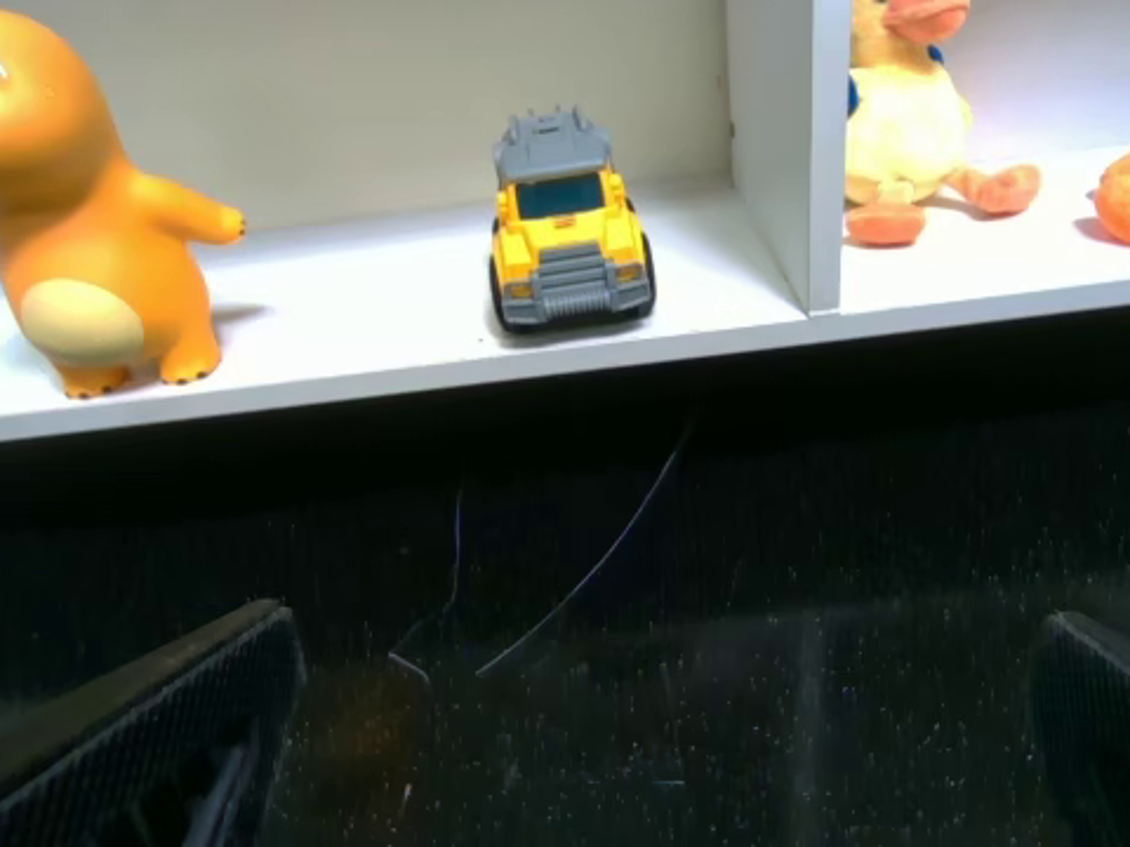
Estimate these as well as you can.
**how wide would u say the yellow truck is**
~54 millimeters.

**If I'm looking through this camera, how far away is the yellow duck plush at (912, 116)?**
~325 millimeters.

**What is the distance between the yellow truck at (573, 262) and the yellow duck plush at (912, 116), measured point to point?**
~167 millimeters.

